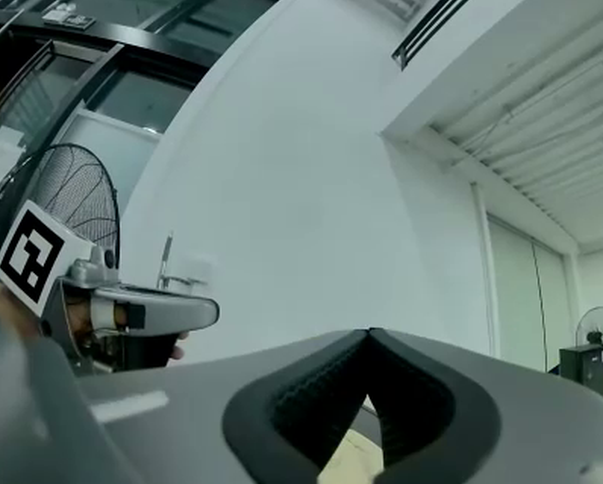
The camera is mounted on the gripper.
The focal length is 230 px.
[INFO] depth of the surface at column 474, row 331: 130 centimetres
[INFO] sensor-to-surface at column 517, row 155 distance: 143 centimetres
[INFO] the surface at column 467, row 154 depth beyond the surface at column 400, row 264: 39 centimetres
